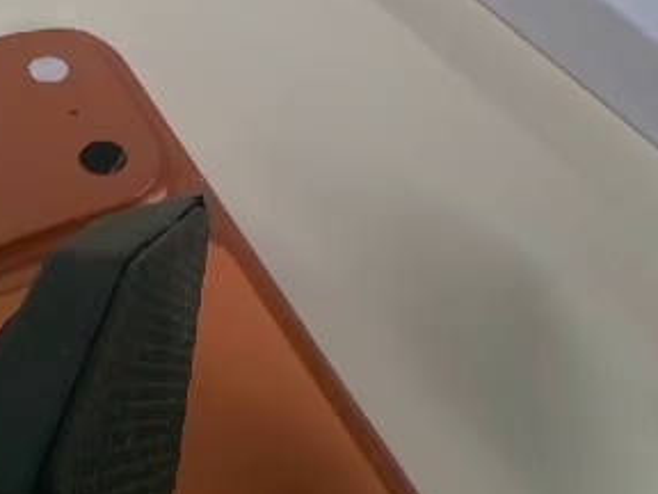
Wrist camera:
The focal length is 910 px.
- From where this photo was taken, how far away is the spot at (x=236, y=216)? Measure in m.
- That's 0.146m.
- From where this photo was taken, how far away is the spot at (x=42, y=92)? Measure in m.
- That's 0.141m.
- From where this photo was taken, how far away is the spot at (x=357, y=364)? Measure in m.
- That's 0.134m.
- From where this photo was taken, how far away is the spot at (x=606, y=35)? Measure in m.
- That's 0.177m.
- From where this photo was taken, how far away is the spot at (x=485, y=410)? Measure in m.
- That's 0.133m.
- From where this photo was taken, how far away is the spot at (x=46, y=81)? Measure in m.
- That's 0.142m.
